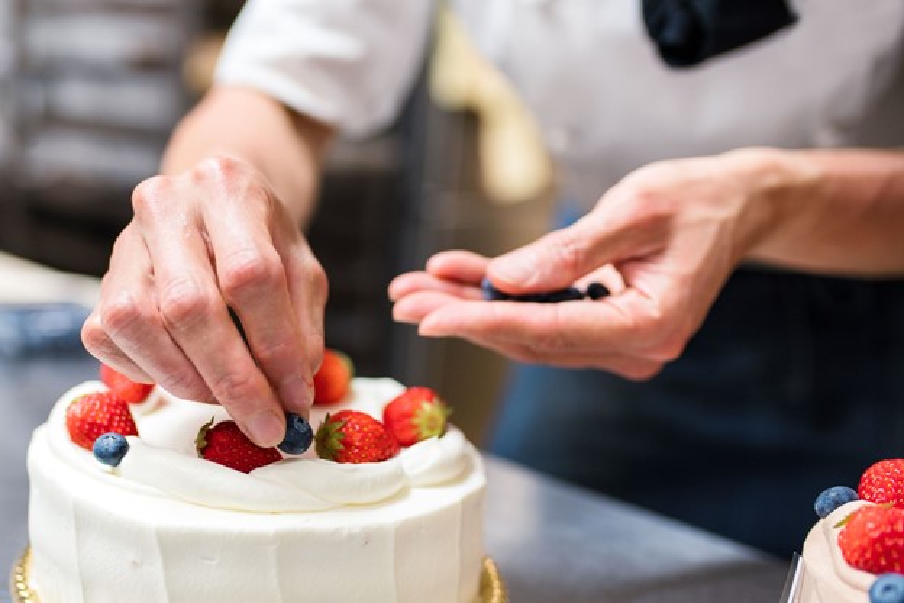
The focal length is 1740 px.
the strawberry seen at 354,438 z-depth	69.4 centimetres
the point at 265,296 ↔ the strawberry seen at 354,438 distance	7.6 centimetres
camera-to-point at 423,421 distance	72.8 centimetres
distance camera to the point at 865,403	95.3 centimetres
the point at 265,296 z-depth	65.4 centimetres
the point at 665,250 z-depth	78.5 centimetres
